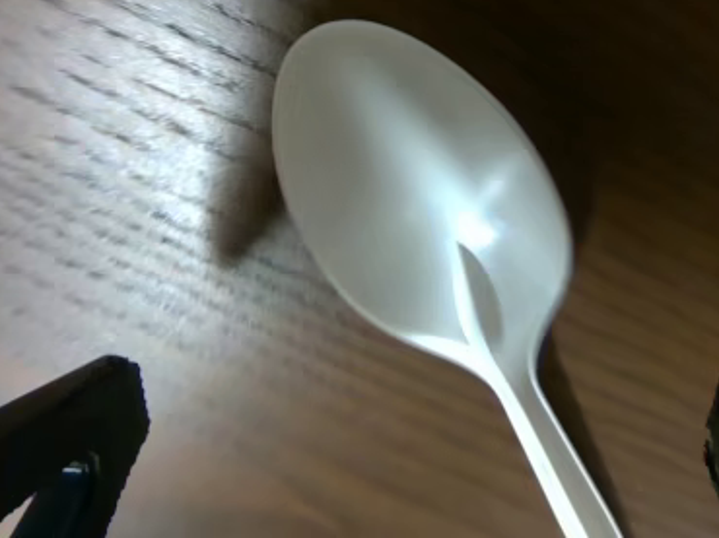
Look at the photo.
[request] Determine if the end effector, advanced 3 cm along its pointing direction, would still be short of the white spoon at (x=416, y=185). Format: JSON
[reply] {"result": false}
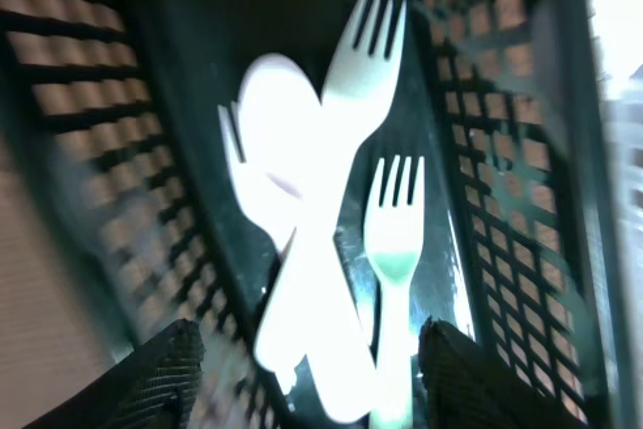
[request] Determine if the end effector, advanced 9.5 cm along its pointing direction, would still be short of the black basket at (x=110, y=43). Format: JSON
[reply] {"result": false}
